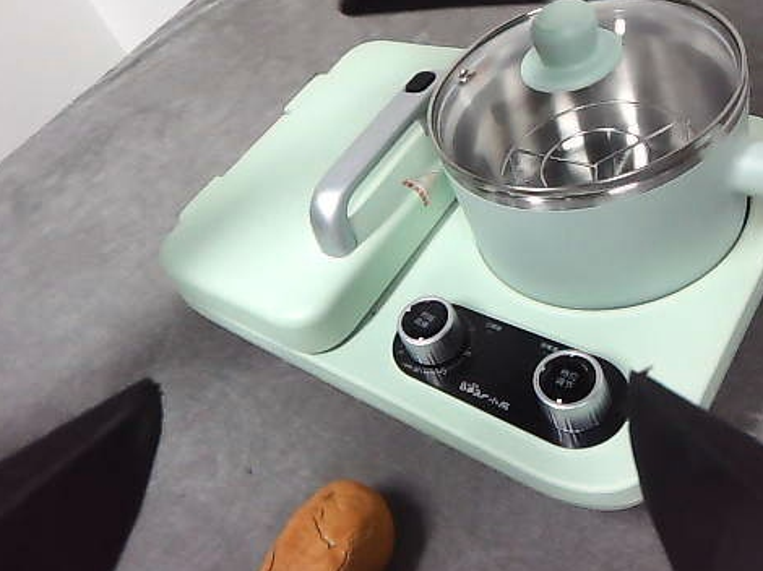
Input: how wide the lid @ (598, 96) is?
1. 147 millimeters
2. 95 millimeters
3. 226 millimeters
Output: 2.
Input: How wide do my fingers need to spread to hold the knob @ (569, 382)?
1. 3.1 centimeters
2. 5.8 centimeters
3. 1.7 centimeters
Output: 1.
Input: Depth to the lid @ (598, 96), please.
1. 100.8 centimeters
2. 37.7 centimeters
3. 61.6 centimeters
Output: 2.
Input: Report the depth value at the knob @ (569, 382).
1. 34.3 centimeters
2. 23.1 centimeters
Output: 1.
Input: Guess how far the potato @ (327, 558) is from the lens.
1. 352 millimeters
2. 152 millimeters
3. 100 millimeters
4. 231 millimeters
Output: 1.
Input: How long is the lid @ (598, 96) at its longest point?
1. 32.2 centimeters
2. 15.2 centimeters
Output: 2.
